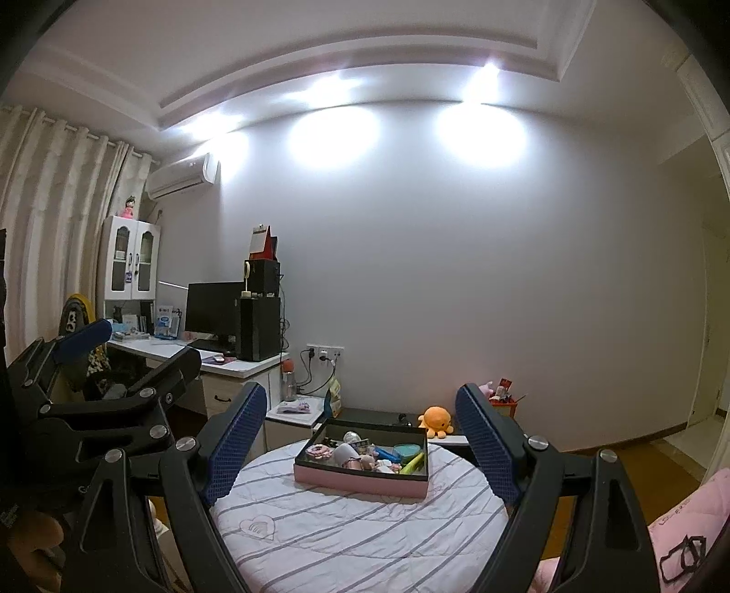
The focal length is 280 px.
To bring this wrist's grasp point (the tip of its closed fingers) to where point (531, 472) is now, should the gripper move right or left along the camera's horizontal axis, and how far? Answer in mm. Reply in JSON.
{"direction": "right", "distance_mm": 54}

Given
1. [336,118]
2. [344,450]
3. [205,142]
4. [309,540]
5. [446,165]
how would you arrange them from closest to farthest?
[309,540], [344,450], [446,165], [336,118], [205,142]

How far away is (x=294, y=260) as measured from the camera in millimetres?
1790

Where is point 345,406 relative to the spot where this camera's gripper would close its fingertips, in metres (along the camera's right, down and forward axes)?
(-0.092, 0.563, 1.616)

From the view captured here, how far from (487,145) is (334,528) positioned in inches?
82.48

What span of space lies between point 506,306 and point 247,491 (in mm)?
1606

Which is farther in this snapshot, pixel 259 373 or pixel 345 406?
pixel 345 406

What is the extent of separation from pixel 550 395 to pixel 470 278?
0.962 meters

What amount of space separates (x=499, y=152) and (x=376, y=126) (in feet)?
2.861

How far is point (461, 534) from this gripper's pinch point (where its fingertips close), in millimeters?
436

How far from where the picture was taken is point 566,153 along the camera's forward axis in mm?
1385

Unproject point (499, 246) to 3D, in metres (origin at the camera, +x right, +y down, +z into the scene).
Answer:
(0.859, -0.409, 1.536)

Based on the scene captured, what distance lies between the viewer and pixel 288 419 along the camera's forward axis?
141.6cm

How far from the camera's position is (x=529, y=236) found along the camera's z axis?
1.492 meters

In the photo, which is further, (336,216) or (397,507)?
(336,216)

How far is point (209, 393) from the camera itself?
132.8cm

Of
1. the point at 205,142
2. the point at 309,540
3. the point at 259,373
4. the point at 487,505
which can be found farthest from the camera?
the point at 205,142

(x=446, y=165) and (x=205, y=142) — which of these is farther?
(x=205, y=142)

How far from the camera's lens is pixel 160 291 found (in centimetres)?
208.8

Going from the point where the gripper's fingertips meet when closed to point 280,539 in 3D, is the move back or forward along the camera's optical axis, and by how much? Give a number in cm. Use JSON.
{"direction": "forward", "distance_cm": 20.3}

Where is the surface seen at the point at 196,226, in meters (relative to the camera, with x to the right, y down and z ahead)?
(-1.346, -0.714, 1.979)

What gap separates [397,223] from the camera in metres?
1.655

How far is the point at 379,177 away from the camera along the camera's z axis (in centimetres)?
166.8

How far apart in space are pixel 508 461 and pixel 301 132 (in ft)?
7.421

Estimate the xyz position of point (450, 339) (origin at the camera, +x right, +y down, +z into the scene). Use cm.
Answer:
(54.0, 15.8, 161.1)

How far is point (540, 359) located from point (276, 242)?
1830 mm

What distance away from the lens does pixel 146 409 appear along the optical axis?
0.282 feet
